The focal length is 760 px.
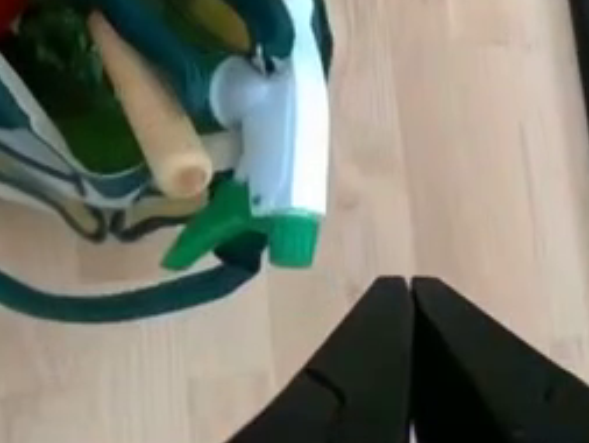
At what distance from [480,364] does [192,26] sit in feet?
0.643

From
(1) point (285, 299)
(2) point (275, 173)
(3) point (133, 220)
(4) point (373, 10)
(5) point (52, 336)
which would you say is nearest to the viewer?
(2) point (275, 173)

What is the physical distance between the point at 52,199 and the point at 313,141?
0.306 ft

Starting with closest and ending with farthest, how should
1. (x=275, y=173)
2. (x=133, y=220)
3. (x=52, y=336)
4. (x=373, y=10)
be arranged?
(x=275, y=173) < (x=133, y=220) < (x=52, y=336) < (x=373, y=10)

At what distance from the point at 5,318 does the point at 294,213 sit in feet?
0.584

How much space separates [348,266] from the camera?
418mm

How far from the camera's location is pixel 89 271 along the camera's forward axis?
36.0 centimetres

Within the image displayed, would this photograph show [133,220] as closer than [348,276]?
Yes

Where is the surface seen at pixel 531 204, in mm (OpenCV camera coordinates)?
(154, -12, 483)

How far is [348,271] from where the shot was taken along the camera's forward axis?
41.7 cm

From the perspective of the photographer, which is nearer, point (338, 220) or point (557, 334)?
point (338, 220)

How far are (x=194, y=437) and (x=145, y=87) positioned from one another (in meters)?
0.200

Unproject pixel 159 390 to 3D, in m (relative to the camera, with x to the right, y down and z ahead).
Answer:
(-0.063, 0.079, 0.365)

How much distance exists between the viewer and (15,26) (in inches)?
10.73

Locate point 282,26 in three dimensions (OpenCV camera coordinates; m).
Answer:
(-0.003, -0.061, 0.234)

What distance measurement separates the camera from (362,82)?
17.25 inches

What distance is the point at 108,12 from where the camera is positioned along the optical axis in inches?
9.61

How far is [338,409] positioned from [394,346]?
0.016 meters

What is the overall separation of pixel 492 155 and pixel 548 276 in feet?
0.282

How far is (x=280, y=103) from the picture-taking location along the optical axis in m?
0.240

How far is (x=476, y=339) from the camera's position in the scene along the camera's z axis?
83mm

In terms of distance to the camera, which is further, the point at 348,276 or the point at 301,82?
the point at 348,276

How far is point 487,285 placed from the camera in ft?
1.501
